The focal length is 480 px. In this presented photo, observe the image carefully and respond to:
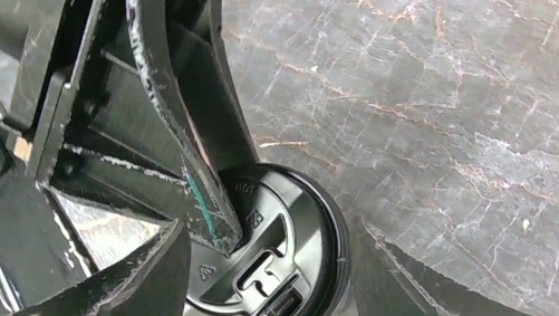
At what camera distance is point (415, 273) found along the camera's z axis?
3.93 inches

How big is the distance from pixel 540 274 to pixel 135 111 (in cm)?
22.2

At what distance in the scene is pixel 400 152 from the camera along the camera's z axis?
0.304 meters

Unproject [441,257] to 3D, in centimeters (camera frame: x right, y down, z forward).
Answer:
(9.3, 5.7, 27.5)

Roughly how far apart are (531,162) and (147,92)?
8.69 inches

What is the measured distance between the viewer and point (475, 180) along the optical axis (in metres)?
0.283

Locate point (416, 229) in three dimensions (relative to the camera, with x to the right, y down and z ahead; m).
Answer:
(0.081, 0.042, 0.284)

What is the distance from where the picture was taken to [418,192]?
0.956 feet

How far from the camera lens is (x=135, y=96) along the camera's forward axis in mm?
177

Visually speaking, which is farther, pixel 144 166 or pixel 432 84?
pixel 432 84

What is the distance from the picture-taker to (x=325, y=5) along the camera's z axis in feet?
1.186

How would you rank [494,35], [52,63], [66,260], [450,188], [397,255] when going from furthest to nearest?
[66,260] → [494,35] → [450,188] → [52,63] → [397,255]

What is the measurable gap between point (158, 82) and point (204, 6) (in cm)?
5.9

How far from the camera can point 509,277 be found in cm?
26.0

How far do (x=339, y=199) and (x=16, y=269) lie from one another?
0.259 metres

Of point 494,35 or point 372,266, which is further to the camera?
point 494,35

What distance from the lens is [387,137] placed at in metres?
0.310

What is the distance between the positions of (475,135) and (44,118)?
0.773 ft

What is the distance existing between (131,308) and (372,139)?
0.243 m

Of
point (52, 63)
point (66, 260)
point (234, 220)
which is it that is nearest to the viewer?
point (52, 63)

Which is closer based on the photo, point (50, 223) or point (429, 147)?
point (429, 147)

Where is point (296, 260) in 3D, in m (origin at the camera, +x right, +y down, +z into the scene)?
(0.007, 0.042, 0.198)

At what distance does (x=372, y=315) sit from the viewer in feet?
0.392
